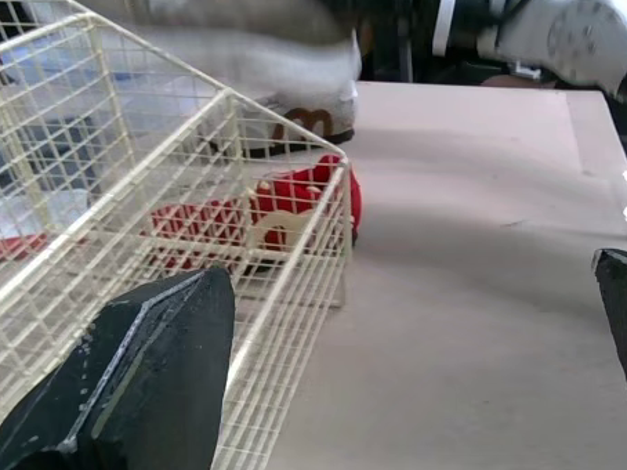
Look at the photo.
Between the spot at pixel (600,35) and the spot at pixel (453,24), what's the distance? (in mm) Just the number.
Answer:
92
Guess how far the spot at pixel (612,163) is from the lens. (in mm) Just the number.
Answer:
500
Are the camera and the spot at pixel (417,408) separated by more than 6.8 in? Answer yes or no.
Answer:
Yes.
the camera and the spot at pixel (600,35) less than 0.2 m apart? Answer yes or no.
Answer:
No.
